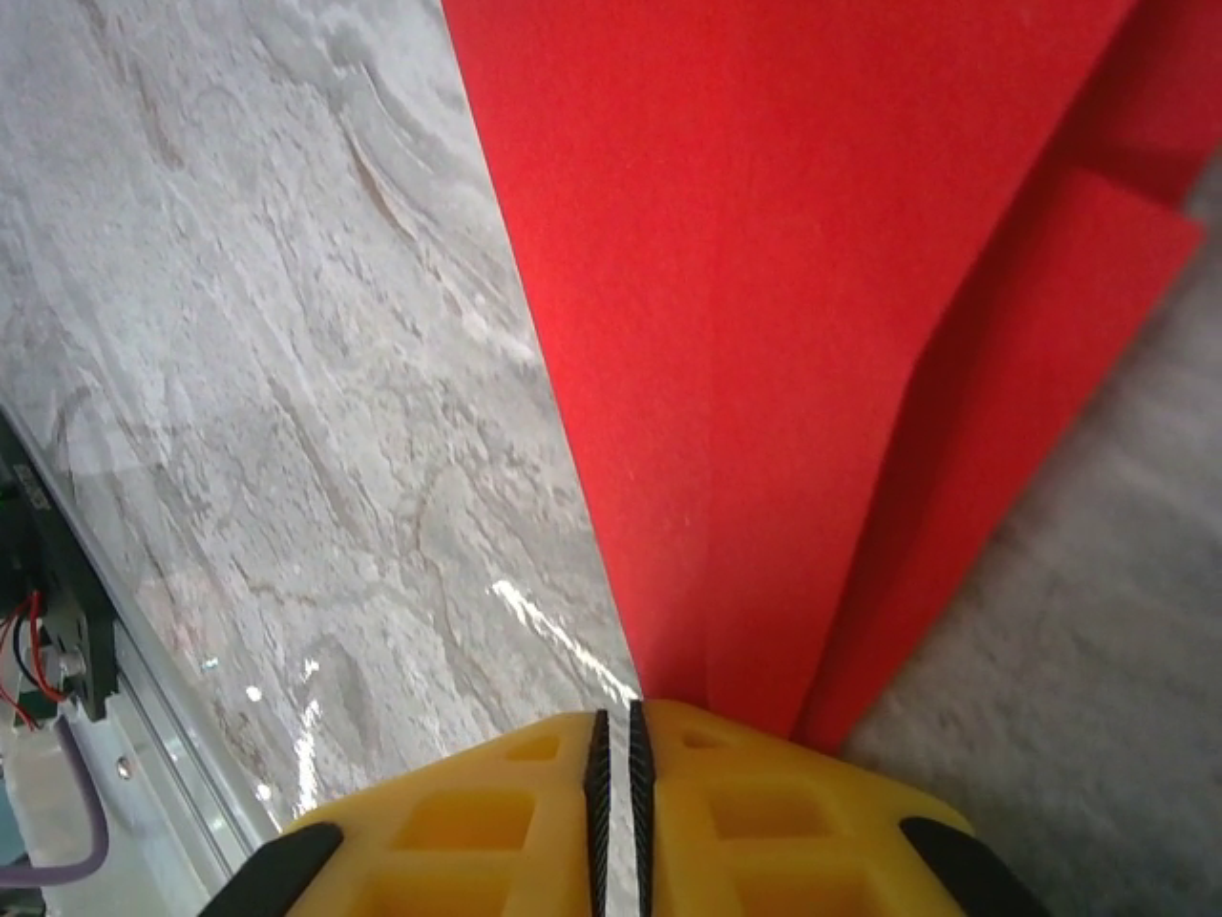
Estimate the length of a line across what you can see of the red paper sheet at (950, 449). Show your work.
Physical span: about 1.1 cm
Endpoints: (901, 415), (1014, 493)
Span in pixels = sqrt((1014 - 901)^2 + (493 - 415)^2) = 137 px
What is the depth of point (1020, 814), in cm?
6.6
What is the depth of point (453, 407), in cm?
11.4
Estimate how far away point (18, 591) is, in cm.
34.5
